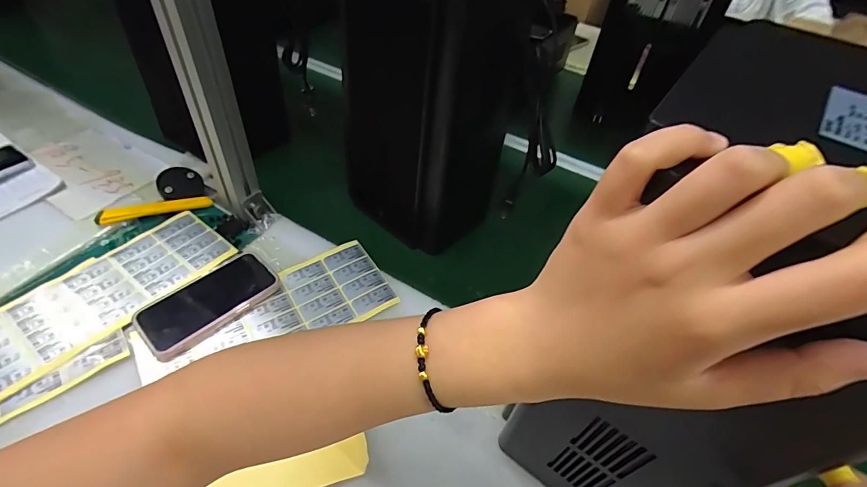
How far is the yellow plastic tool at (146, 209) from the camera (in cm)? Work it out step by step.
Edges: (94, 219), (210, 198)
True size parallel to the image plane: about 16.5 cm
Apparent size = sqrt((210 - 94)^2 + (219 - 198)^2) = 118 px
Focal length: about 420 px
Depth = focal length * true size / apparent size = 420 * 16.5 / 118 = 58.7 cm
